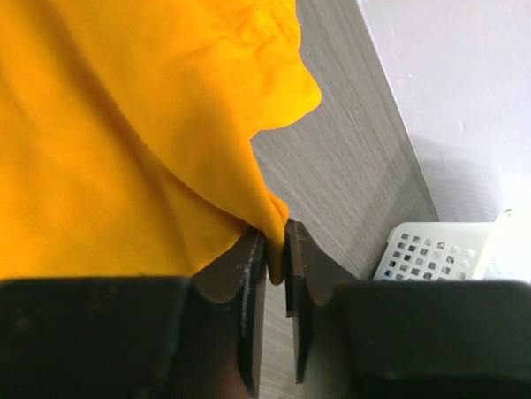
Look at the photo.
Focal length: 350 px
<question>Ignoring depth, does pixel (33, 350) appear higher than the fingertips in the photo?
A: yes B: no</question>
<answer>B</answer>
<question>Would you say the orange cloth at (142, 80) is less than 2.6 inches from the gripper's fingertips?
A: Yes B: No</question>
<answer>B</answer>
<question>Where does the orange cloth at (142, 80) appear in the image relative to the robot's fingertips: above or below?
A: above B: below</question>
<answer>A</answer>
